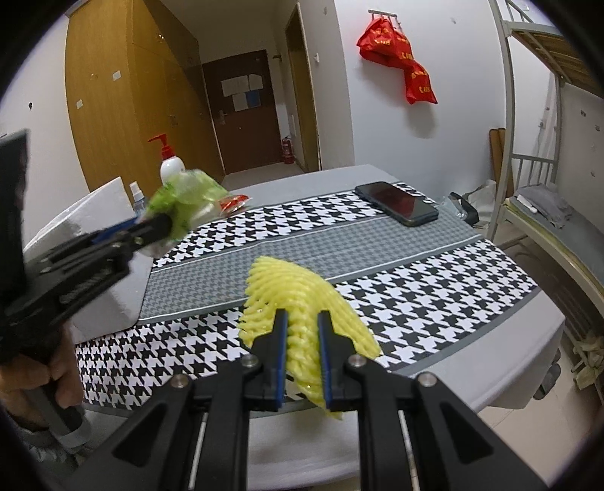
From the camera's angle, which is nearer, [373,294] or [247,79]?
[373,294]

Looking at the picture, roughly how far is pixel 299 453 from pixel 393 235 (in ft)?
0.934

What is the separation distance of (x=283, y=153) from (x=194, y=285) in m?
3.694

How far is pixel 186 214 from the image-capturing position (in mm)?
159

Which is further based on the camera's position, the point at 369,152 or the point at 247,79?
the point at 247,79

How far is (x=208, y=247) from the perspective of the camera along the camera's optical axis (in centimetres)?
35.4

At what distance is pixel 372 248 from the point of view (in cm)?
29.2

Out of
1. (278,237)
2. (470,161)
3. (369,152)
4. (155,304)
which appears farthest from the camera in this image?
(470,161)

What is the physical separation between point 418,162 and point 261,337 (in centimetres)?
166.7

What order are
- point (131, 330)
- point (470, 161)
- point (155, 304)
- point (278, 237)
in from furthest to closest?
point (470, 161) > point (278, 237) > point (155, 304) > point (131, 330)

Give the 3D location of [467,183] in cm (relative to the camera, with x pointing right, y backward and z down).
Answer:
(139.8, -152.8, -62.3)

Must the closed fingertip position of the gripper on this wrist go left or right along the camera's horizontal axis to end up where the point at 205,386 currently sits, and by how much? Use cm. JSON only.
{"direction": "left", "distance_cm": 3.4}

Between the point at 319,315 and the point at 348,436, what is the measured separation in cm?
10.4

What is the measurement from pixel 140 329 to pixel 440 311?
0.343 metres

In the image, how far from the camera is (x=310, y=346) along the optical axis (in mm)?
101

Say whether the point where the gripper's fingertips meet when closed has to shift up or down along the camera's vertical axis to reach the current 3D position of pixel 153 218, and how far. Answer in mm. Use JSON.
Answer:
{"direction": "up", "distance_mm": 65}

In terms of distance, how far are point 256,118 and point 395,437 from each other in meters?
3.994

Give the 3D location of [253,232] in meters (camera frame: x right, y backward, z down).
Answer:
(-0.080, -0.370, -0.040)

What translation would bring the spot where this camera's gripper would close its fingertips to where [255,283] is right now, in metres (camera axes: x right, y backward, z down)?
(-0.031, -0.016, -0.020)

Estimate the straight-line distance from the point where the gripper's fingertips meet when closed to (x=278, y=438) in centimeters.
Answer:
9.7

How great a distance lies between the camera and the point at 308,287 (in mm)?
126

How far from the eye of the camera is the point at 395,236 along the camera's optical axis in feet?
1.009

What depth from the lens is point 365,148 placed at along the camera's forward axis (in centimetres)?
127.0

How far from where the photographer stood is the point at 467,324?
0.177m

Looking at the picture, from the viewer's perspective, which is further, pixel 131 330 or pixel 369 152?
pixel 369 152

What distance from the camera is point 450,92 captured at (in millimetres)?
1069

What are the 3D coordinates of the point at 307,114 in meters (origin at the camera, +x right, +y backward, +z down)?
(0.054, -2.378, -1.693)
